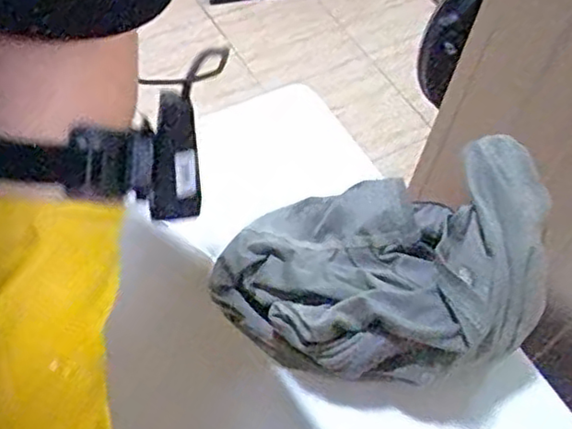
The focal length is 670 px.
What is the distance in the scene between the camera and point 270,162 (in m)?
0.541

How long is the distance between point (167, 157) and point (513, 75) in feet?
2.704

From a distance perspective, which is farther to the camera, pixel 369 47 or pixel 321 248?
pixel 369 47

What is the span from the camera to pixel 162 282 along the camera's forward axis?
45.9 centimetres

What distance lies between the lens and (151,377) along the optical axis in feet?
1.562

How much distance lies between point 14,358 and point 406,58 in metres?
1.488

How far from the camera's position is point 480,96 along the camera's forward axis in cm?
113.4

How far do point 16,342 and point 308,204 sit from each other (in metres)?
0.190

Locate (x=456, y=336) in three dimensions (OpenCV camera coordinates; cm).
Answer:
(9.0, 6.4, 35.4)

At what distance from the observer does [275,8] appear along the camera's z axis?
1.856 metres

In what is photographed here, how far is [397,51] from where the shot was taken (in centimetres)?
172.3

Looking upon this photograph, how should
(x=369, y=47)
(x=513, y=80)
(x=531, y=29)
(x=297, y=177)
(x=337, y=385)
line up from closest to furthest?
1. (x=337, y=385)
2. (x=297, y=177)
3. (x=531, y=29)
4. (x=513, y=80)
5. (x=369, y=47)

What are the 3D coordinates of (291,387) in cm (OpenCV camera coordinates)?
(0.3, 10.3, 39.9)

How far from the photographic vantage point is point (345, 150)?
516 mm

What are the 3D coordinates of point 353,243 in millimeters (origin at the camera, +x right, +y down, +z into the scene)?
(41, 18, 411)

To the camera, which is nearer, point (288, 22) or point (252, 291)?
point (252, 291)

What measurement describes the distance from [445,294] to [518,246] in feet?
0.180

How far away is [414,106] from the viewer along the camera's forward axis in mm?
1655

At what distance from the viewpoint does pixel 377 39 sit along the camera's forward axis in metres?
1.814

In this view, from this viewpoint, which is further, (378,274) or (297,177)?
(297,177)

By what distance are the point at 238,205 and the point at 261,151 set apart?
0.051 metres

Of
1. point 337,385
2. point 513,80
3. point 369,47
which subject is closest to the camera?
point 337,385

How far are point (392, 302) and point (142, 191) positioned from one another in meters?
0.153
